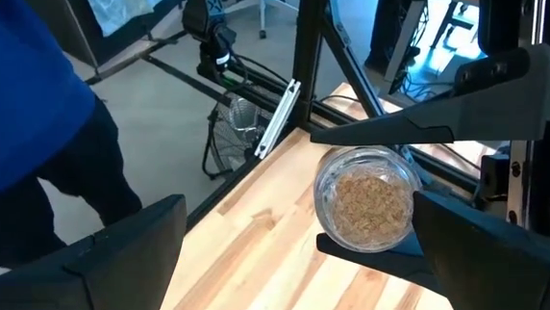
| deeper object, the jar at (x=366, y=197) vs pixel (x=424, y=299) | Pixel (x=424, y=299) |
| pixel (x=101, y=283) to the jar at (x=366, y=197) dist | 83mm |
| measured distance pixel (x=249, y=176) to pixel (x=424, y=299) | 320mm |
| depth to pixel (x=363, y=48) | 2179mm |
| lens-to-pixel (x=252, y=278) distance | 429mm |
